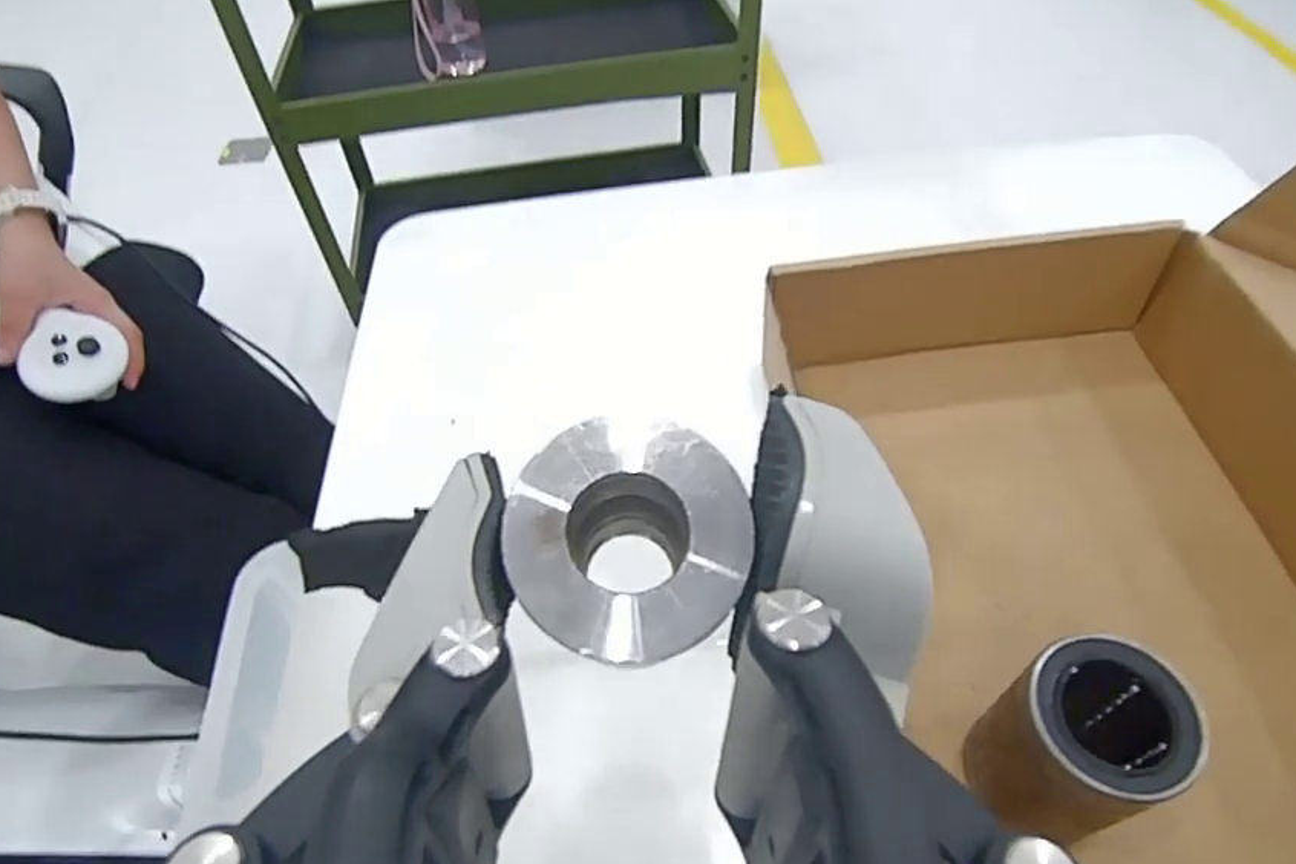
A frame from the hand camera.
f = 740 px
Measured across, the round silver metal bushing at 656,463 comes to 4 cm.
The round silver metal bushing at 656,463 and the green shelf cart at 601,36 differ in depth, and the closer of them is the round silver metal bushing.
